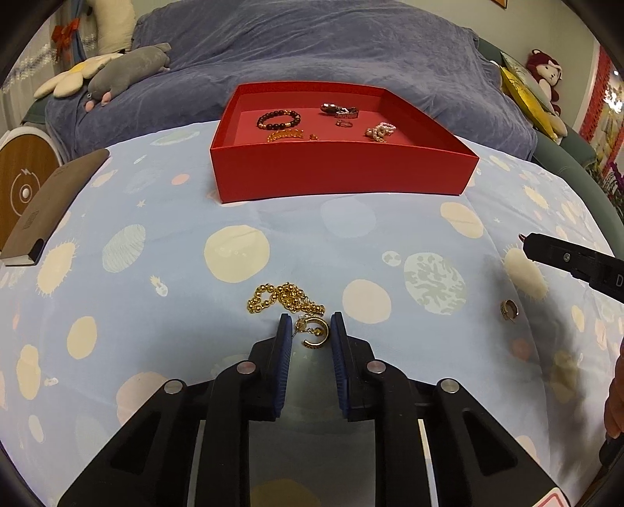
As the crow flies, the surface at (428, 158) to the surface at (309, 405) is 20 cm.
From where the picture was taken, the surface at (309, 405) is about 10 cm away.
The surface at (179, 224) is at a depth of 17 cm.
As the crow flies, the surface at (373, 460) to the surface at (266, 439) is 5 cm.
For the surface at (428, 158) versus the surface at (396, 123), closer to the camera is the surface at (428, 158).
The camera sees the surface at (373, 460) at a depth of 9 cm.
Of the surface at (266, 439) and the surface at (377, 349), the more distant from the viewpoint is the surface at (377, 349).
